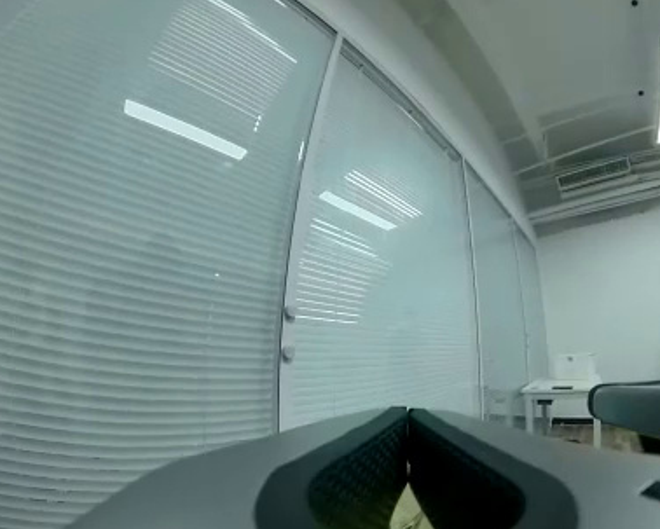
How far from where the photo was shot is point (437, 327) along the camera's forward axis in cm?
104.6

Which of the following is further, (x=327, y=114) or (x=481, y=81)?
(x=481, y=81)

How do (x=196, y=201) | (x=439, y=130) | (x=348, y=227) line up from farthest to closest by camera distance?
(x=439, y=130), (x=348, y=227), (x=196, y=201)

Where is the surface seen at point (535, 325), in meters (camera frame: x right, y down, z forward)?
(2.086, 0.630, 2.125)

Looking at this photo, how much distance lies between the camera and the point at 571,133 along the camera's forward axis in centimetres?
201.7

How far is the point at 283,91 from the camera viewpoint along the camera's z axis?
0.797 meters

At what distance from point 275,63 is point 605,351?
3881 millimetres

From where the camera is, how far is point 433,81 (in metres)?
1.563

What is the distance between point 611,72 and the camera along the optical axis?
1.217m

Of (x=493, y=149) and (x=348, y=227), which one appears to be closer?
(x=348, y=227)

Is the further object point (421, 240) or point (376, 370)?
point (421, 240)

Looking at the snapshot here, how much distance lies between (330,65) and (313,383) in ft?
3.644

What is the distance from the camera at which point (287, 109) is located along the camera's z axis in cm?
79.5

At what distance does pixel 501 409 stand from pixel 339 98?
6.335ft

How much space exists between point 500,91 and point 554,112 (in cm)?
64.5

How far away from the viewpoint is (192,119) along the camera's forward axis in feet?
2.028

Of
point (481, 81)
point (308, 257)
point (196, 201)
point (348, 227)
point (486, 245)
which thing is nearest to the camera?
point (196, 201)

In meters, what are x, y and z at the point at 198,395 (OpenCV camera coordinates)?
(-0.287, 0.262, 0.517)

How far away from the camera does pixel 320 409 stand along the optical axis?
0.659 meters

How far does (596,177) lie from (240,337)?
3.553 metres

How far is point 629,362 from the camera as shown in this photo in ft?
5.303

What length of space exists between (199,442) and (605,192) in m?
3.856

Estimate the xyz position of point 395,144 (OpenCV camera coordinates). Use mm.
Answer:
(279, -565, 1148)
